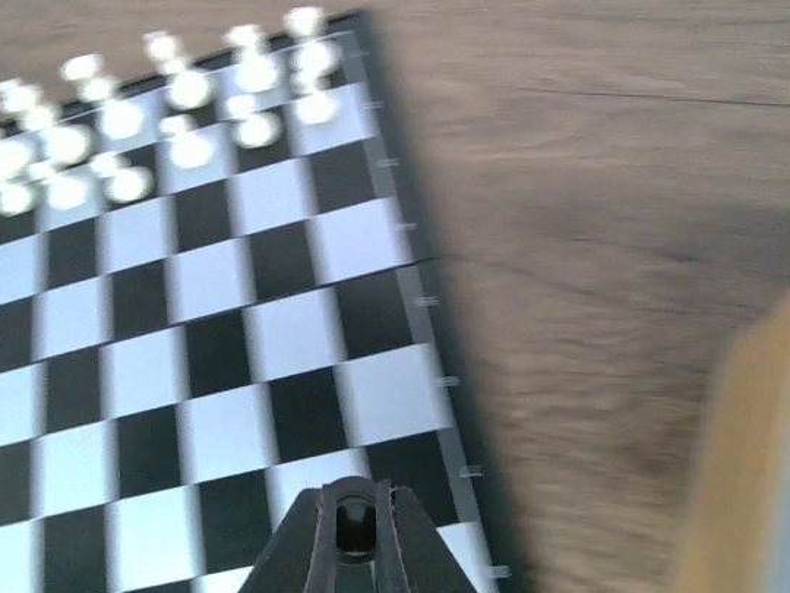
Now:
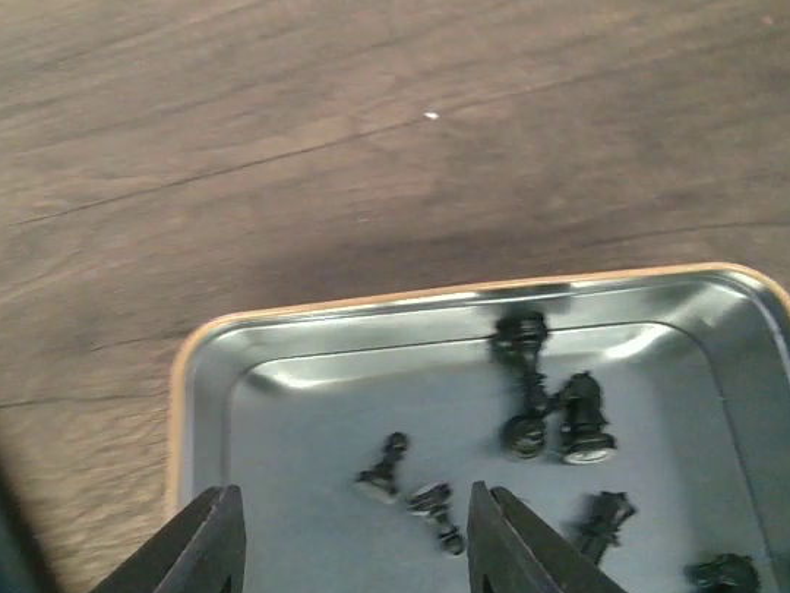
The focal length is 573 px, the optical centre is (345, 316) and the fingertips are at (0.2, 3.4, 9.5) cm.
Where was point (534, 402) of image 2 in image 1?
out of view
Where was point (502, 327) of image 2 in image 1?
out of view
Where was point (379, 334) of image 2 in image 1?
out of view
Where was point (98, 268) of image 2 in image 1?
[599, 160]
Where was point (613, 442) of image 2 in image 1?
out of view
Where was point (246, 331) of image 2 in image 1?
out of view
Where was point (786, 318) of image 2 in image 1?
out of view
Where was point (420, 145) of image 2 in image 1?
out of view
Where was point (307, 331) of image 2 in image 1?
out of view
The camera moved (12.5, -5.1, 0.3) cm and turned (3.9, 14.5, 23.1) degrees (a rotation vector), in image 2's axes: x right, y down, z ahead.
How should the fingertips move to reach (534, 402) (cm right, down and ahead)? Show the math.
In image 1: out of view, so can't triangulate
Depth by eye ≈ 19.9 cm
Right of the camera = (x − centre x) × depth ÷ focal length = (534 − 345) × 19.9 ÷ 573 = 6.6 cm
Down from the camera = (y − centre y) × depth ÷ focal length = (402 − 316) × 19.9 ÷ 573 = 3.0 cm
Offset = (right, down, depth) − fingertips = (6.6, 3.0, 19.9) − (0.2, 3.4, 9.5) = (6.4, -0.4, 10.4) cm
Between the fingers? no
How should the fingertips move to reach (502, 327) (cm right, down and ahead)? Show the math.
In image 1: out of view, so can't triangulate
Depth by eye ≈ 20.7 cm
Right of the camera = (x − centre x) × depth ÷ focal length = (502 − 345) × 20.7 ÷ 573 = 5.7 cm
Down from the camera = (y − centre y) × depth ÷ focal length = (327 − 316) × 20.7 ÷ 573 = 0.4 cm
Offset = (right, down, depth) − fingertips = (5.7, 0.4, 20.7) − (0.2, 3.4, 9.5) = (5.5, -3.0, 11.2) cm
Between the fingers? no
